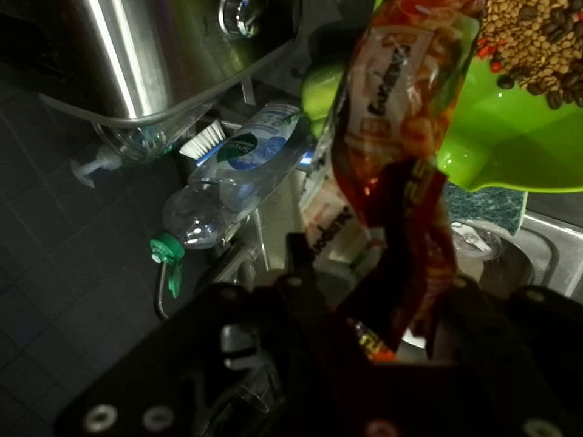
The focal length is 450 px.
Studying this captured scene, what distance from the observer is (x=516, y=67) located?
0.32 metres

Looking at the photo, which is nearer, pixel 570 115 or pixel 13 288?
pixel 570 115

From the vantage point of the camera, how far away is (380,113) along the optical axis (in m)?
0.15

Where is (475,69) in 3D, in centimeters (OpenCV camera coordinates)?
(13.6, -11.1, 33.9)

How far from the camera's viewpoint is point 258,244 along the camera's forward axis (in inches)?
29.23

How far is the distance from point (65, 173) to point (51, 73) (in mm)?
269

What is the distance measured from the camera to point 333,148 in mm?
151

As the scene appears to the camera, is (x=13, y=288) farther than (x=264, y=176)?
Yes

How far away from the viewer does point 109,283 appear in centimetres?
67.8

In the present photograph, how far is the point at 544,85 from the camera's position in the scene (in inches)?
12.59

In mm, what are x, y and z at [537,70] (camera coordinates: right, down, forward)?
(170, -103, 318)

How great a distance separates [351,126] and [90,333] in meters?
0.66

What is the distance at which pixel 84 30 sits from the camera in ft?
0.87

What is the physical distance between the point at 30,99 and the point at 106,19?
28.3cm

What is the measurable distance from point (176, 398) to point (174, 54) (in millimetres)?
259

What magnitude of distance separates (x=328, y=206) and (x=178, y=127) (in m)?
0.36

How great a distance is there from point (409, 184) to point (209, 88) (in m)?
0.23

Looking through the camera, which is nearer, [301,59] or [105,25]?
[105,25]

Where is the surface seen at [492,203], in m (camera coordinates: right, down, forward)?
(0.181, -0.014, 0.410)

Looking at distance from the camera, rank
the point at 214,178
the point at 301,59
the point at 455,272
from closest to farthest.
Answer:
the point at 455,272 < the point at 214,178 < the point at 301,59

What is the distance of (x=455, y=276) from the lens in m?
0.13

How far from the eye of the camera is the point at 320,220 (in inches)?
5.95

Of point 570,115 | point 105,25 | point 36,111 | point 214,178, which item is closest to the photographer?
point 105,25
